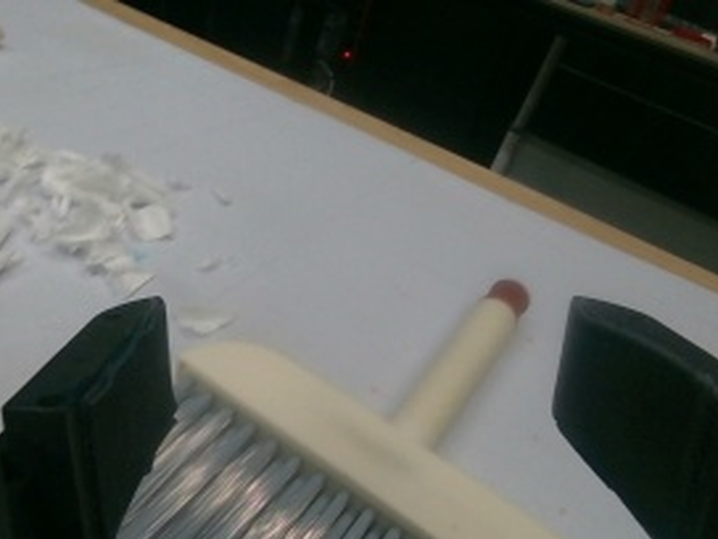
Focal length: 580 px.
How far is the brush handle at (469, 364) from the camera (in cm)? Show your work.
Actual span ≈ 2.3 cm
Opposite edges: (444, 346), (485, 375)
Apparent span = √((485 − 444)² + (375 − 346)²) = 50 px
Distance from the camera = focal length × actual span / apparent span = 580 × 2.3 / 50 = 26.7 cm
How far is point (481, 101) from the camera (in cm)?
166.7
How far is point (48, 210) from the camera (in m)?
0.29
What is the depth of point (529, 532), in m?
0.19
